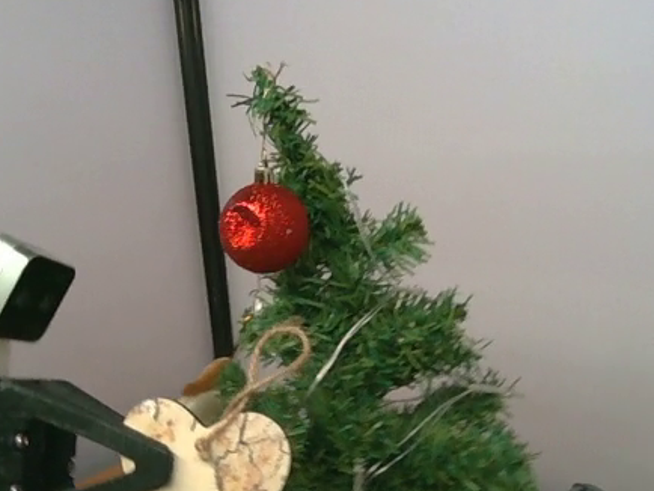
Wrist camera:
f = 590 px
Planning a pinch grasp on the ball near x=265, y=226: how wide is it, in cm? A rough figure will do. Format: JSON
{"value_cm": 5}
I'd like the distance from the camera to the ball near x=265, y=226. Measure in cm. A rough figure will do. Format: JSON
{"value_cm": 30}
